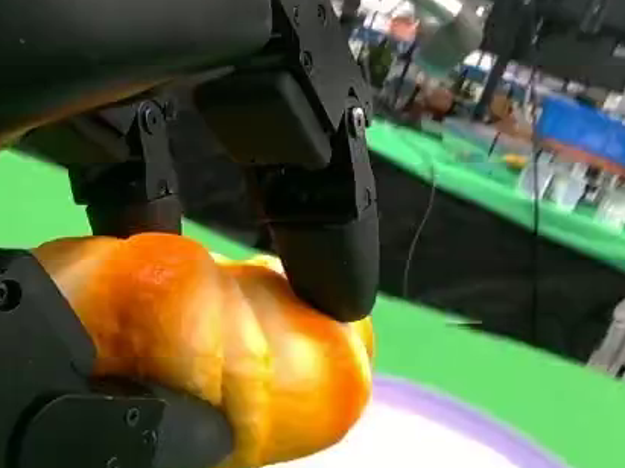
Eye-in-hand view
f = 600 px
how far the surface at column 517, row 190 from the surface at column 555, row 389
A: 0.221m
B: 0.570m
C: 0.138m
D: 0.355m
B

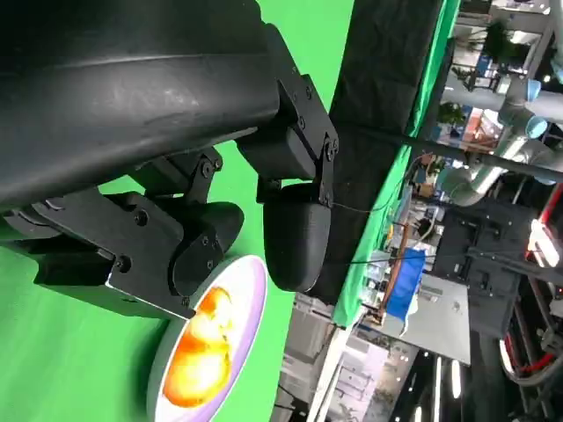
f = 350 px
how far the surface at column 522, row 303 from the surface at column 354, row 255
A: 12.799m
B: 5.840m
B

